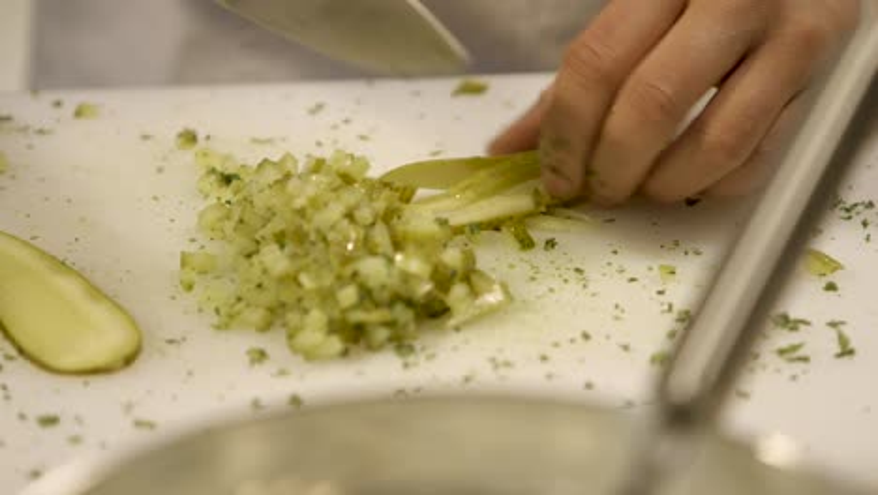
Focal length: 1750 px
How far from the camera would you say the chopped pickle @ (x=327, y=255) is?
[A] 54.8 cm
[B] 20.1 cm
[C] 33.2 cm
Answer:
A
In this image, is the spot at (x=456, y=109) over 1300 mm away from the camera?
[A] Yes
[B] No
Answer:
B
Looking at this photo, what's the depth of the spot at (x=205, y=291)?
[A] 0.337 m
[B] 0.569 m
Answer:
B
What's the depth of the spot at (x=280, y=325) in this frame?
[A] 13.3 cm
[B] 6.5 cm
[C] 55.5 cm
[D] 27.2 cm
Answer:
C
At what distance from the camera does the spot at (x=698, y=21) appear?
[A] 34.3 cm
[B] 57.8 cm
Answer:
B
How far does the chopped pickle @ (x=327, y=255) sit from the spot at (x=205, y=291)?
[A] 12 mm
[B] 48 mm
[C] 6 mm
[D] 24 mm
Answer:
B
